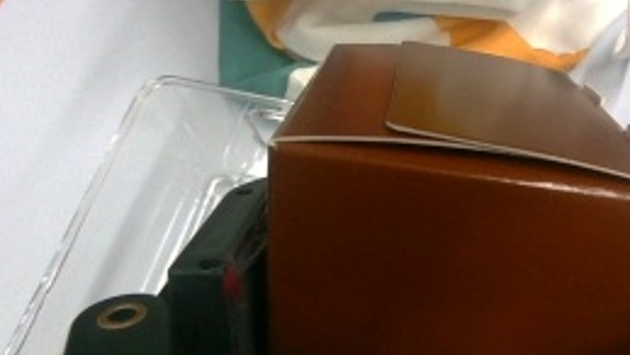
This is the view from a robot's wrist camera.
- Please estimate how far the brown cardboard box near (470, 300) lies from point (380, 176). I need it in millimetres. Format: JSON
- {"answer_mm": 22}
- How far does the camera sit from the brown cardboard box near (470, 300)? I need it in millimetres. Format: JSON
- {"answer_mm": 71}
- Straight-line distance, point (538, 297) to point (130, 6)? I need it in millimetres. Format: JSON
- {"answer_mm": 321}
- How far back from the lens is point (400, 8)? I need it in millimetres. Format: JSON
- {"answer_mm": 242}
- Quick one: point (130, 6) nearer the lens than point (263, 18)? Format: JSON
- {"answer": false}
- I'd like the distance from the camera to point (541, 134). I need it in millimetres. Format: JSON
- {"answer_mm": 73}
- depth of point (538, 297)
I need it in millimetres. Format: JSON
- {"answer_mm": 69}
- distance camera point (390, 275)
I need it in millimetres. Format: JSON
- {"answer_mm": 71}
